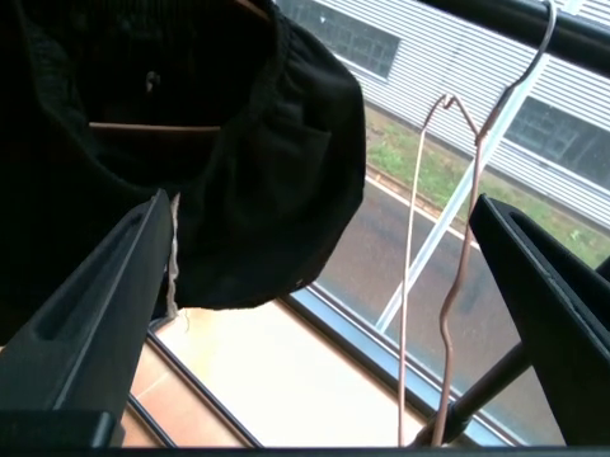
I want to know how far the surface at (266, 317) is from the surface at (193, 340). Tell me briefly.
Going straight from the surface at (266, 317) to the surface at (193, 340) covers 22.1 centimeters.
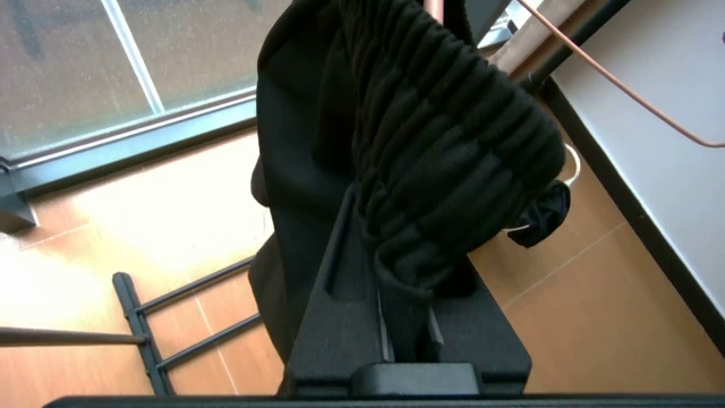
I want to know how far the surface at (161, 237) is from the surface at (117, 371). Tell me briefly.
Going straight from the surface at (161, 237) to the surface at (117, 371) covers 37.1 centimeters.
